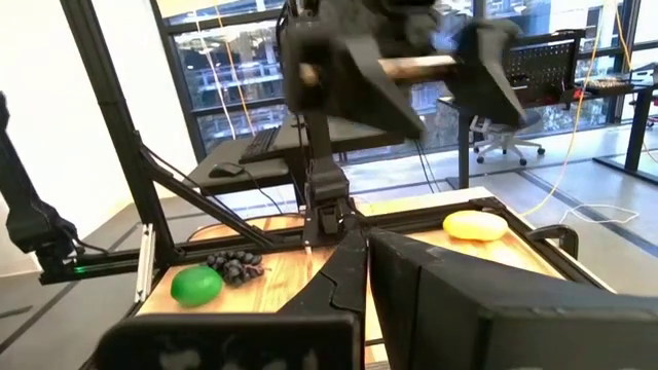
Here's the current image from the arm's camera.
Question: Let me know the depth of the yellow fruit @ column 474, row 223. Reply in plain English.
Answer: 2.0 ft, roughly.

Question: What's the distance from my viewpoint to pixel column 434, row 154? Reply in plain English.
Answer: Depth: 11.9 ft.

Question: Tell me the distance from the camera to pixel column 56, row 111. Reply in plain English.
Answer: Somewhere near 8.3 ft.

Question: How far into the scene is pixel column 609, row 68, counting from the camera? Reply in plain English.
Answer: Pixel column 609, row 68 sits about 11.5 ft away.

Question: Okay, pixel column 548, row 175 versus pixel column 315, row 228: which one's closer to the camera? Reply in plain English.
Answer: Pixel column 315, row 228.

